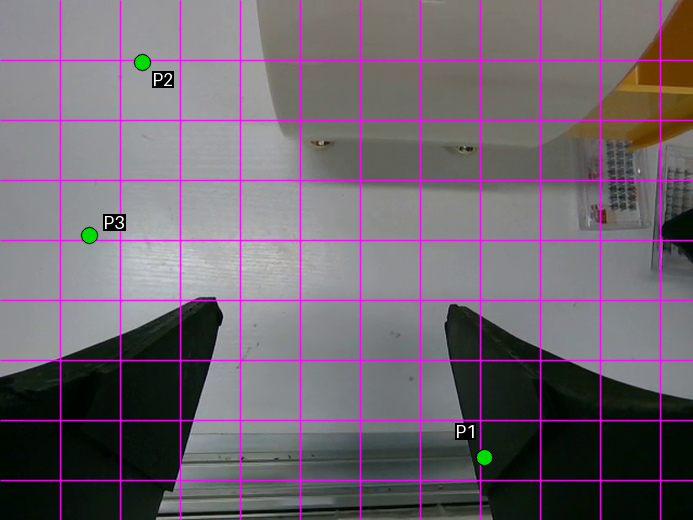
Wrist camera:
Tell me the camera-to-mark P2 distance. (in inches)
14.2 inches
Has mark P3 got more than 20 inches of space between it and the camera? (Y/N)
N
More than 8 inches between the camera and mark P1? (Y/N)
N
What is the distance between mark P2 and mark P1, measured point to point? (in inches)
15.6 inches
